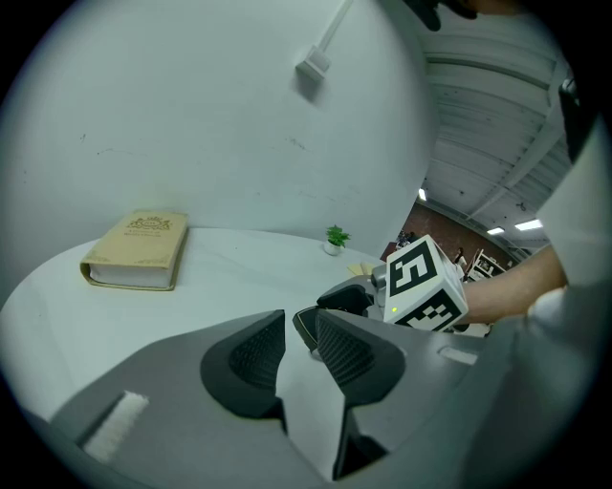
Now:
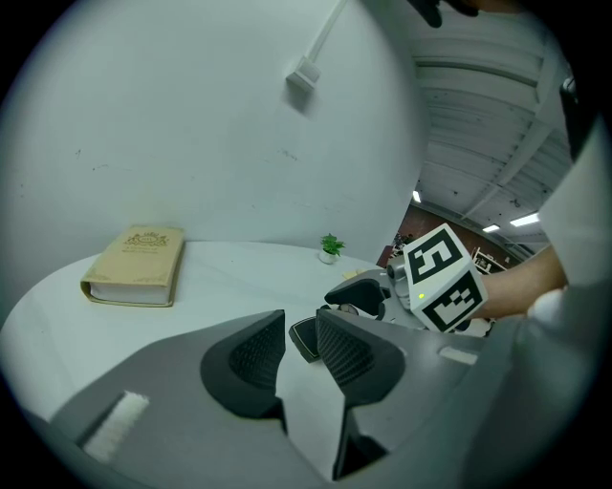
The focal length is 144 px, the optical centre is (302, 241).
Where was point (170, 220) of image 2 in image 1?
[174, 205]
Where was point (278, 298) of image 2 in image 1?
[282, 287]
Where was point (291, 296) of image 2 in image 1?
[295, 285]
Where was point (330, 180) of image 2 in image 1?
[337, 171]
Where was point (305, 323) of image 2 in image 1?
[310, 311]
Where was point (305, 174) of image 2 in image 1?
[312, 164]
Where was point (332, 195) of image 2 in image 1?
[338, 187]
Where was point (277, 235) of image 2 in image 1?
[282, 225]
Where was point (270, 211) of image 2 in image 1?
[275, 200]
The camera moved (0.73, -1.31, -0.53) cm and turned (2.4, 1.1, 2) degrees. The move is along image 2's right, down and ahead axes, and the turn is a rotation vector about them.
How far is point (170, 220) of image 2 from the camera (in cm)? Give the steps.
In image 1: (174, 205)
Lens distortion: too large to triangulate
Estimated depth ≈ 30.0 cm
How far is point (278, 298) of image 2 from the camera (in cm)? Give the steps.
In image 1: (282, 287)
Lens distortion: small
With the camera's turn undone = (282, 287) rotated by (-2.4, -1.1, -2) degrees = (281, 295)
Disparity in x = 281 - 278 = 3 px, too small to triangulate
Estimated depth ≈ 29.1 cm
